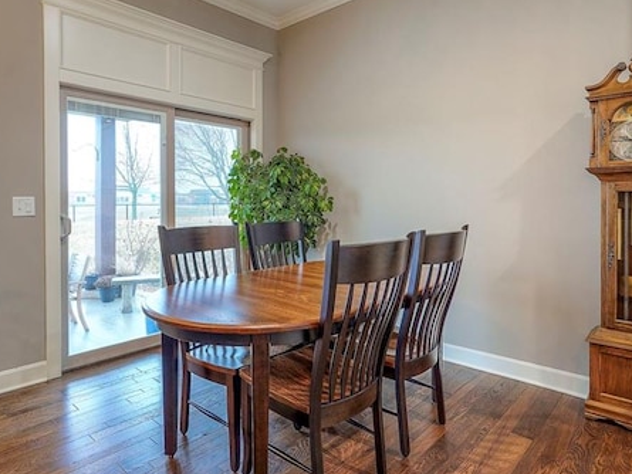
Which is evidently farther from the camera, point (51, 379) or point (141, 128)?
point (141, 128)

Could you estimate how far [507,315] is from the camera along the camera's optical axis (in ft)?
9.79

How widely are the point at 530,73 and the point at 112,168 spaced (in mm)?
2905

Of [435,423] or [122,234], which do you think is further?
[122,234]

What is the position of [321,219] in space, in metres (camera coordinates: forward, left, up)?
(3.71, -0.04, 0.16)

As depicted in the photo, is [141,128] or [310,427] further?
[141,128]

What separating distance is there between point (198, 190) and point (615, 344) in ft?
9.95

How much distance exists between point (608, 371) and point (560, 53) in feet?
5.95

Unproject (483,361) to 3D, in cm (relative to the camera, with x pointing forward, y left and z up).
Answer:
(310, -113, -84)

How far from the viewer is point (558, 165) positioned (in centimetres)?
270

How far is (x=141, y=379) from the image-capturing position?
9.16 ft

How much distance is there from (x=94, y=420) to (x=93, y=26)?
252cm

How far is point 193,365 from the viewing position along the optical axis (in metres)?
1.90

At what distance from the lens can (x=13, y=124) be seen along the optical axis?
2.50m

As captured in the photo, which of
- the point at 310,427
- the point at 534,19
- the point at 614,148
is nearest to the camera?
the point at 310,427

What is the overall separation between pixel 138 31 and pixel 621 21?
308cm

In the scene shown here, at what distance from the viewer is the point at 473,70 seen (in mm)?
2995

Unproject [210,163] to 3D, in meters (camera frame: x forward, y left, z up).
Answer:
(3.79, 0.95, 0.66)

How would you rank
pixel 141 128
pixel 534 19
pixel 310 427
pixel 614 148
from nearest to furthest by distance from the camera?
pixel 310 427, pixel 614 148, pixel 534 19, pixel 141 128

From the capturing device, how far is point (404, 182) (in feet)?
11.1

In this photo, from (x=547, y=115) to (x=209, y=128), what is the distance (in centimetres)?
259

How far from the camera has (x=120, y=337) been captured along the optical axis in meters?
3.22

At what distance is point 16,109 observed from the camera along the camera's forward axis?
2507 millimetres
